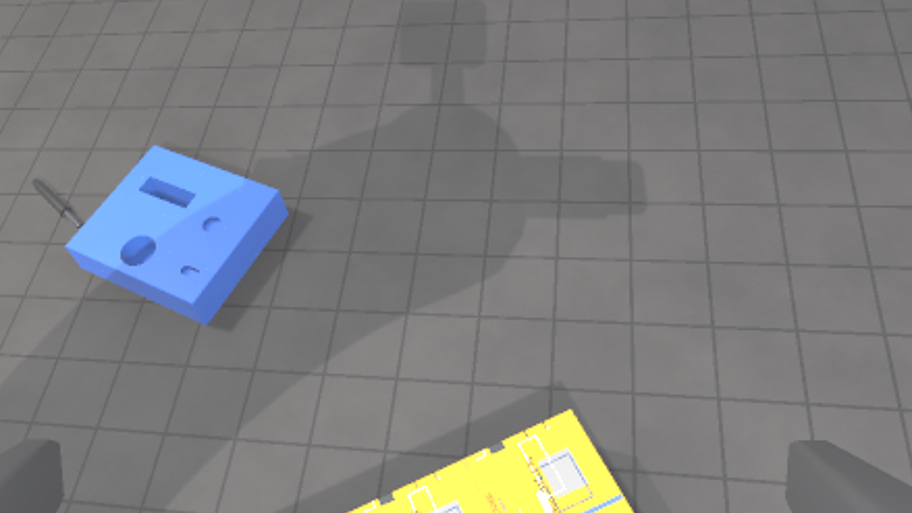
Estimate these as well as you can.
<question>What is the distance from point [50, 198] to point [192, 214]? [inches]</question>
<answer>4.6 in</answer>
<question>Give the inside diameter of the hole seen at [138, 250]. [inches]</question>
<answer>0.9 in</answer>
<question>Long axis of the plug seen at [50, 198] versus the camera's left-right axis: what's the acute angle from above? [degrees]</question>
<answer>43°</answer>
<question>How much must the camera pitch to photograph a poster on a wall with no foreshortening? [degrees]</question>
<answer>55°</answer>
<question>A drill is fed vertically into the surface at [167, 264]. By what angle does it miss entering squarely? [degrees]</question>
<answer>0°</answer>
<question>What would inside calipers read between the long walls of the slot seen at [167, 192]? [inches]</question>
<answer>0.5 in</answer>
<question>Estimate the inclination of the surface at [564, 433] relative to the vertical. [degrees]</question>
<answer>90°</answer>
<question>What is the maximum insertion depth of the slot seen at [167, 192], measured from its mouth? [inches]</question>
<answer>0.9 in</answer>
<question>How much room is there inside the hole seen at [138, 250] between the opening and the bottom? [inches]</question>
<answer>0.5 in</answer>
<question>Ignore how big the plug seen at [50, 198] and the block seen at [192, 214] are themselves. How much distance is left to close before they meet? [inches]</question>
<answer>0.8 in</answer>
